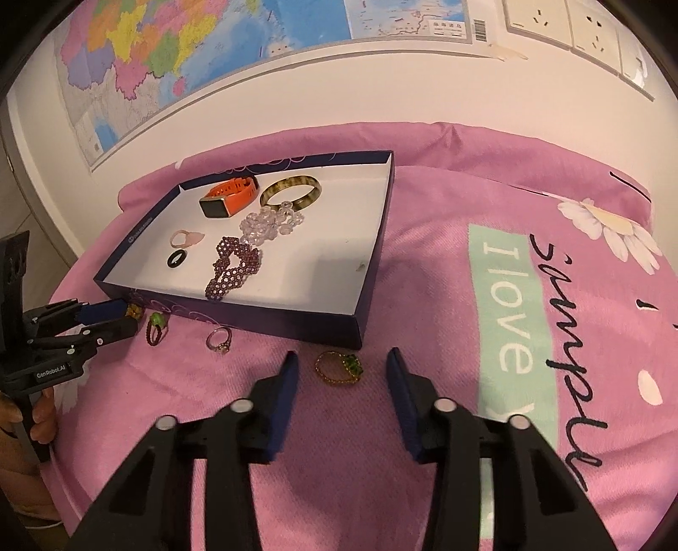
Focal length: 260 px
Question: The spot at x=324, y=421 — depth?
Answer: 113 millimetres.

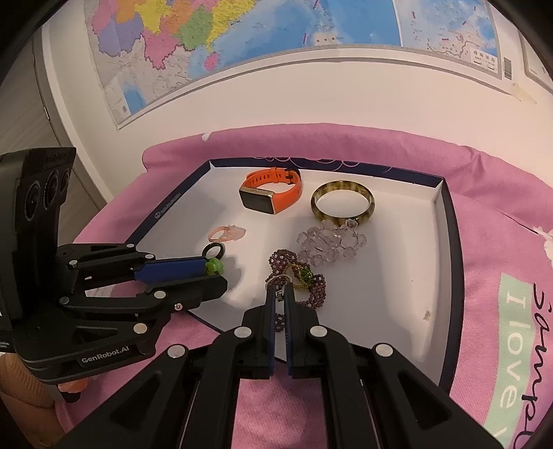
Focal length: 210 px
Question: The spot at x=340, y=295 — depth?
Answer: 140 millimetres.

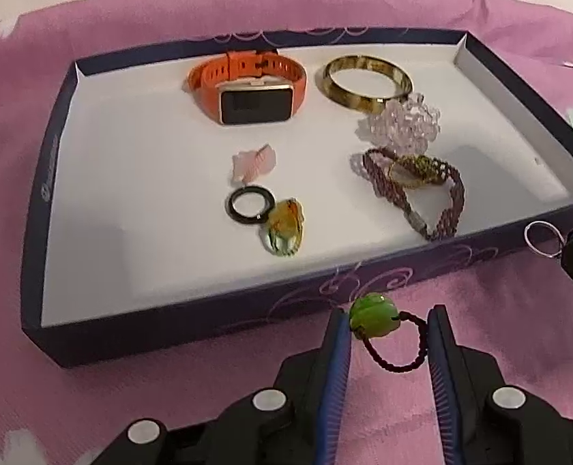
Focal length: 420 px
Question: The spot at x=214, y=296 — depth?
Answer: 137 millimetres.

